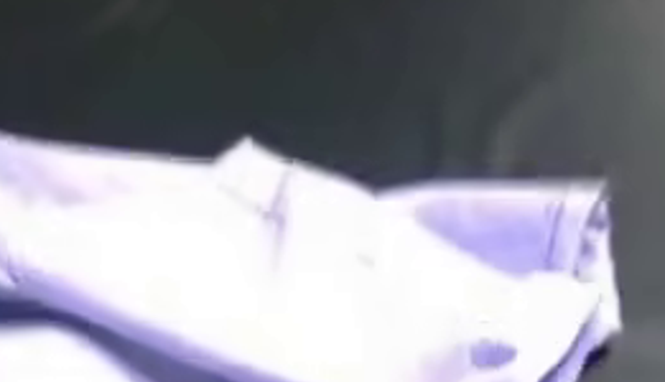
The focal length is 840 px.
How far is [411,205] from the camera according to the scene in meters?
0.296

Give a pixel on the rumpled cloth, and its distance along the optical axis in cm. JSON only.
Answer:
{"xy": [110, 339], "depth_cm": 28.3}

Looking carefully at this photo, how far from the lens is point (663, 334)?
0.896ft

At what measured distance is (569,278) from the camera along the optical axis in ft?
0.870

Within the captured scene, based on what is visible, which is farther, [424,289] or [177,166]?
[177,166]

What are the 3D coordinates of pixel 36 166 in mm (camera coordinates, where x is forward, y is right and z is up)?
(334, -112, 9)

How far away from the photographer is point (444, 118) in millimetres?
363

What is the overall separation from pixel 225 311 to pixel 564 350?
105 millimetres

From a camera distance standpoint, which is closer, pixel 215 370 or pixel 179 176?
pixel 215 370

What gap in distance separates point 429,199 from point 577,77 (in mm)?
122

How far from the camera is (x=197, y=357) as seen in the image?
0.269 metres

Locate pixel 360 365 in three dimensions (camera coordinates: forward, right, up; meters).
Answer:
(0.259, 0.009, -0.054)

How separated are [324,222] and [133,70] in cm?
16.8

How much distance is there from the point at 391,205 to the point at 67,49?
210 mm

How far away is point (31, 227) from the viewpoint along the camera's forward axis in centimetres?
29.0

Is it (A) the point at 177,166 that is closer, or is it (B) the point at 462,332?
(B) the point at 462,332

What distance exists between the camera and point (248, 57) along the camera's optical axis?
0.407 meters

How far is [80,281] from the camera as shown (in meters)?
0.275
